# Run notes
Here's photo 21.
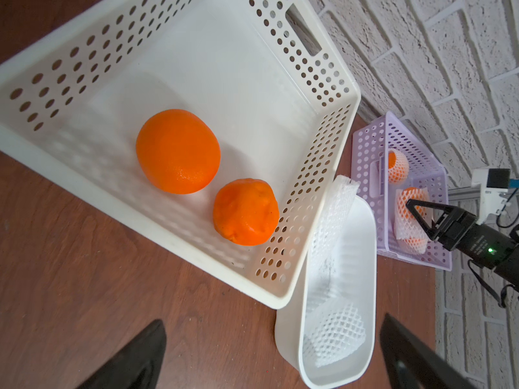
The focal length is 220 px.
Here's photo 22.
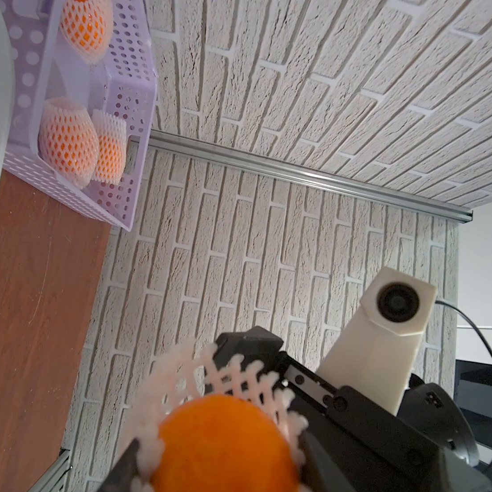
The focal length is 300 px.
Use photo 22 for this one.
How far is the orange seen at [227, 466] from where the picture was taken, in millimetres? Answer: I'd estimate 75 millimetres.
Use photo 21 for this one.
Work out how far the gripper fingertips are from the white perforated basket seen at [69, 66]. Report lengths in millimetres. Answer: Around 219 millimetres to the white perforated basket seen at [69, 66].
